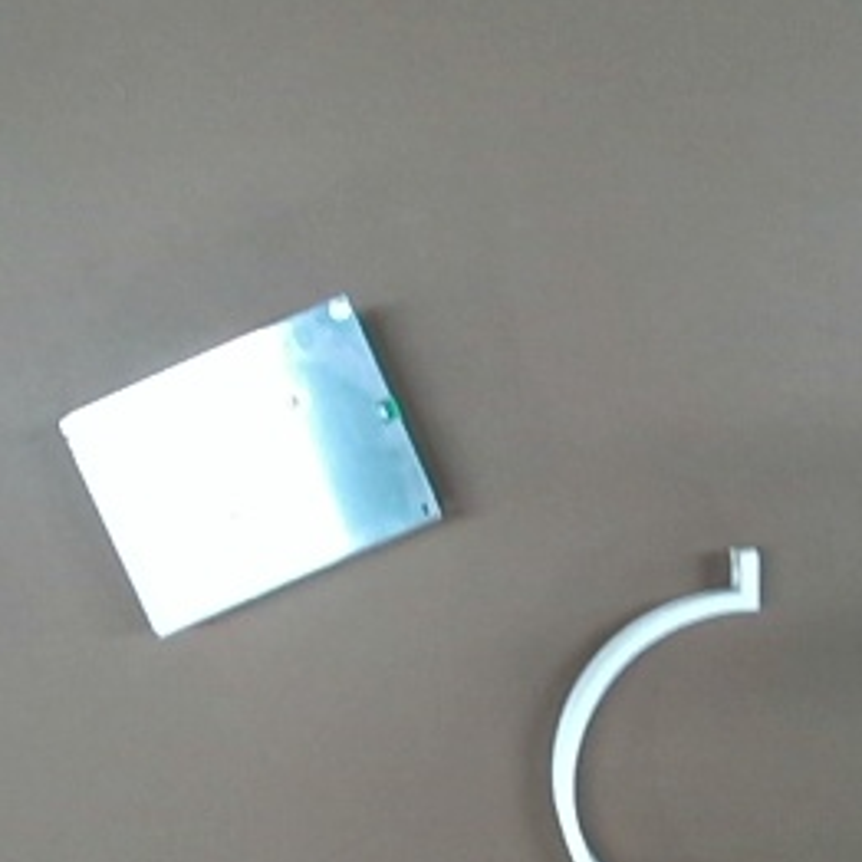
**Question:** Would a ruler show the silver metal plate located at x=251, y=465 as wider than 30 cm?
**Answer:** no

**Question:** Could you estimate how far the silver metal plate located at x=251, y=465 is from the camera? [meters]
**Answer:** around 0.526 m

